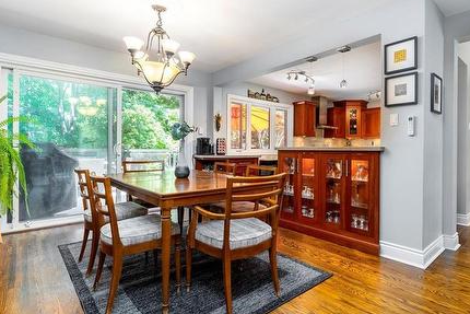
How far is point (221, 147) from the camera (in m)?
4.867
